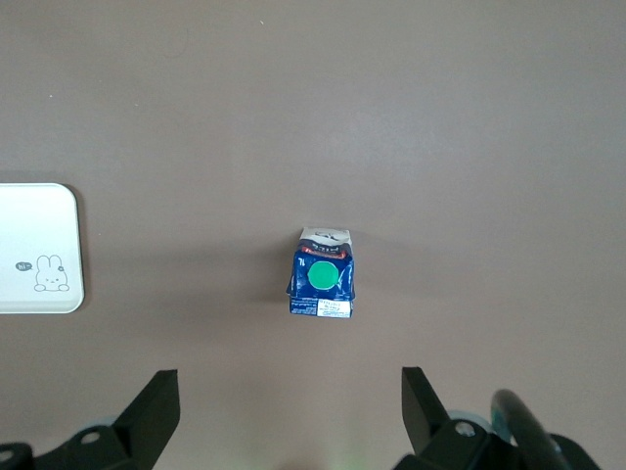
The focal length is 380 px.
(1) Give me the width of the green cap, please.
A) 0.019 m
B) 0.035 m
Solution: B
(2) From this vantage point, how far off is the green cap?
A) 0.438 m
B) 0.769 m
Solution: A
